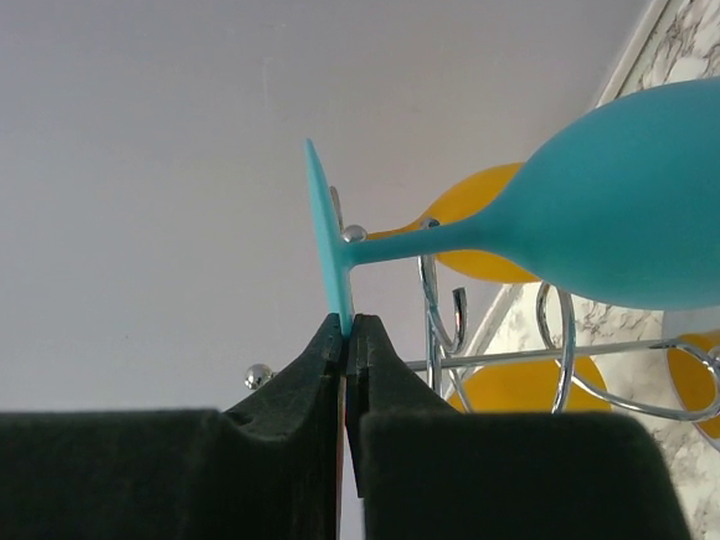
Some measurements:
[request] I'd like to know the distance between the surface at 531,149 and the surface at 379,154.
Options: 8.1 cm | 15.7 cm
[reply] 15.7 cm
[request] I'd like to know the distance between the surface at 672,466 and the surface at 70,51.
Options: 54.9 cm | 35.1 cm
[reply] 54.9 cm
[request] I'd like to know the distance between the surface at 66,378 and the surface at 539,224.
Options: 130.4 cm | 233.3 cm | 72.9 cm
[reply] 72.9 cm
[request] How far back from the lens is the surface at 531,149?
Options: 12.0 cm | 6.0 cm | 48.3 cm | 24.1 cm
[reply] 48.3 cm
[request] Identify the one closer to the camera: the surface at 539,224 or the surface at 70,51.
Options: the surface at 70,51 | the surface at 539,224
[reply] the surface at 539,224
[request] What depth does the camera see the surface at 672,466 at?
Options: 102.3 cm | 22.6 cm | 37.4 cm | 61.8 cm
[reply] 37.4 cm
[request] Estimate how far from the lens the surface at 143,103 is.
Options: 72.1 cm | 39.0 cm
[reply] 39.0 cm
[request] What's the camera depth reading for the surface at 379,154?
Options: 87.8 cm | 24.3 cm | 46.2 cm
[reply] 46.2 cm
